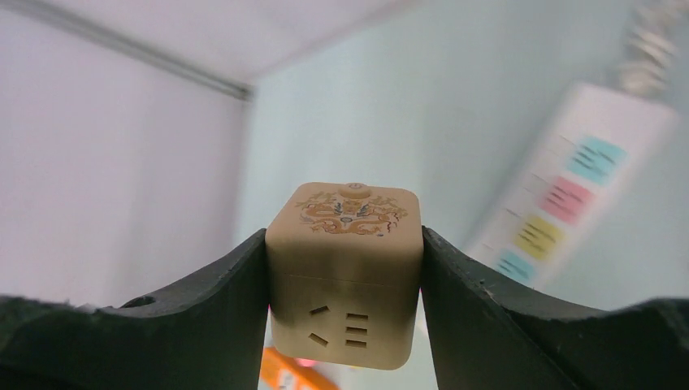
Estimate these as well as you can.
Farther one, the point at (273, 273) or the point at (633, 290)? The point at (633, 290)
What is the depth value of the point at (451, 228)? About 0.410 m
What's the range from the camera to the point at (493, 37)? About 0.410 m
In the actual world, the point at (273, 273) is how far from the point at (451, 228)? About 0.323 m
